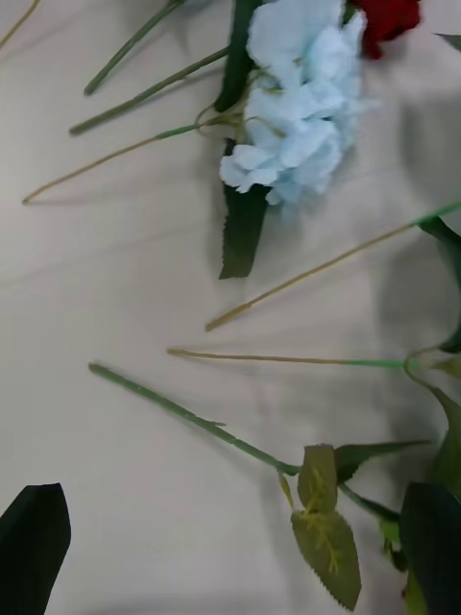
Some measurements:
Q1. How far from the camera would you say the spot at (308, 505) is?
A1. 20.7 cm.

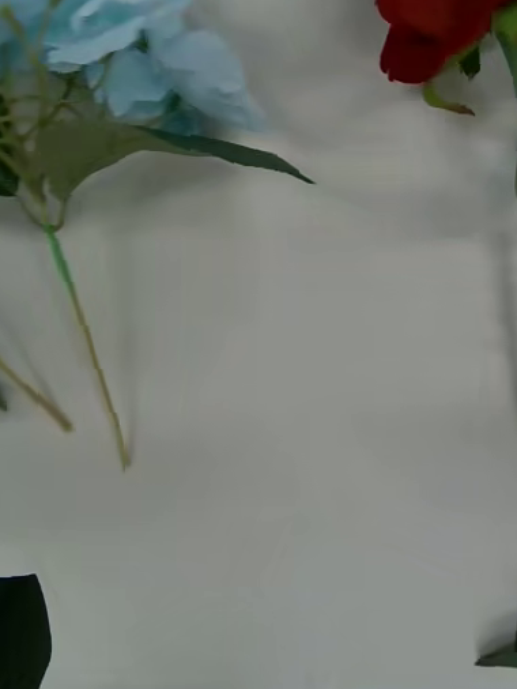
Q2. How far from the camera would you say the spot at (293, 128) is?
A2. 23.2 cm.

